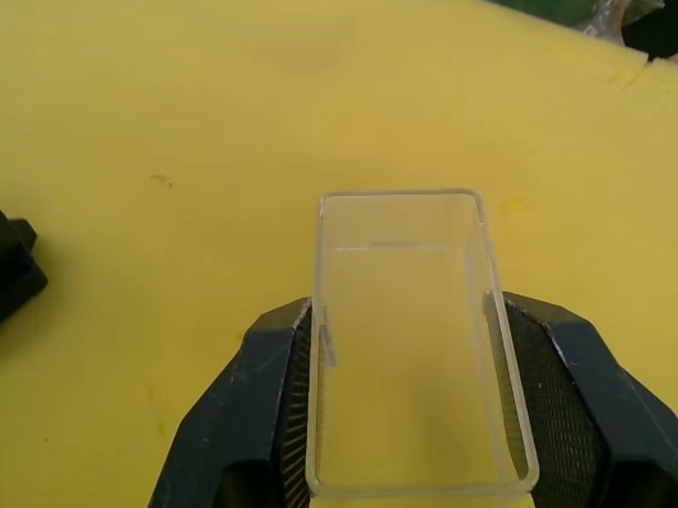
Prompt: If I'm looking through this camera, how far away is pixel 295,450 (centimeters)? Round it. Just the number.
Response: 7

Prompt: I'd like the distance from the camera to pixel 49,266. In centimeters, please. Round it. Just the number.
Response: 18

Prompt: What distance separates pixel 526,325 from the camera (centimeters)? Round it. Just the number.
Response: 8

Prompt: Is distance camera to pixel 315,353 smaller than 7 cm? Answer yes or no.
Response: no

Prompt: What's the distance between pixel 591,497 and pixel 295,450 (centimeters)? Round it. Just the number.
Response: 4

